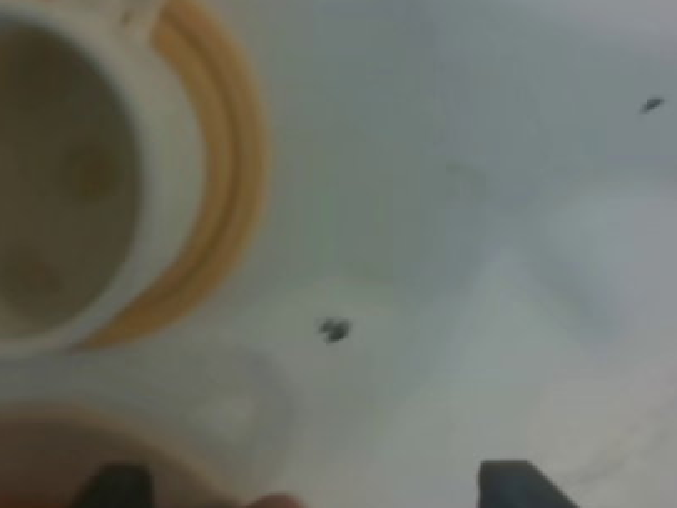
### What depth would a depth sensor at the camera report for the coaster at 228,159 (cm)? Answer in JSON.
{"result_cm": 20.1}

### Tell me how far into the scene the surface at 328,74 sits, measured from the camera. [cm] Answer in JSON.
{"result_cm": 20.2}

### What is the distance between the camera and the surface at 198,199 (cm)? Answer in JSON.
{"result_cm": 19.6}

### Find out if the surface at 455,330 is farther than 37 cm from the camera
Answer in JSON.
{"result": false}

